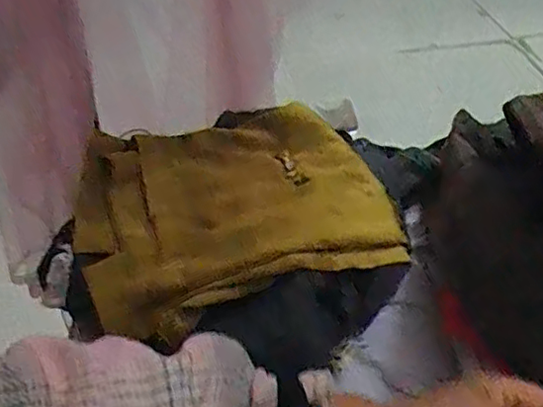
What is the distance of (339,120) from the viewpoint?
0.720 meters

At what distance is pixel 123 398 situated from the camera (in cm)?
33.9

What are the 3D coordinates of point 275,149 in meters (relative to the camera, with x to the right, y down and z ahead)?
(0.005, -0.064, 0.732)

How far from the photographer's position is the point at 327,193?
0.608 metres

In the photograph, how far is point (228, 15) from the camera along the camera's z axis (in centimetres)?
81.2

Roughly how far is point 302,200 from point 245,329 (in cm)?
15.5

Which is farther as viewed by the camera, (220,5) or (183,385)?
(220,5)

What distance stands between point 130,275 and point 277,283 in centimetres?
16.4

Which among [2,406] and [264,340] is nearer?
[2,406]

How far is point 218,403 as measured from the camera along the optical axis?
1.137 ft

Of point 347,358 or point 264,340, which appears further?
point 347,358

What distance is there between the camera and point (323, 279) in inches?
20.43

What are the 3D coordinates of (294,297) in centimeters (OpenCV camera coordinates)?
(1.9, 7.8, 50.9)

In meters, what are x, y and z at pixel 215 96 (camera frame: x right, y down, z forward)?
(-0.095, -0.181, 1.043)

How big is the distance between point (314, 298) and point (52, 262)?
0.278m

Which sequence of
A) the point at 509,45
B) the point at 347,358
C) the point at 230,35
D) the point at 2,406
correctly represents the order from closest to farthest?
the point at 2,406
the point at 347,358
the point at 230,35
the point at 509,45

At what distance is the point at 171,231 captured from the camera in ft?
2.008

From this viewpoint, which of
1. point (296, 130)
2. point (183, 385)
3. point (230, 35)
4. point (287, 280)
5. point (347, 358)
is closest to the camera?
point (183, 385)

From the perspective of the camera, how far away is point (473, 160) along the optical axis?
0.623 m

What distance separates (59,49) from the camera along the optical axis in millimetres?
505

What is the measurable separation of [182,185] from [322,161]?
148 millimetres

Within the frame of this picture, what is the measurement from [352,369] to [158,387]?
285mm

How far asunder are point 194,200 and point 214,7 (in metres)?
0.277
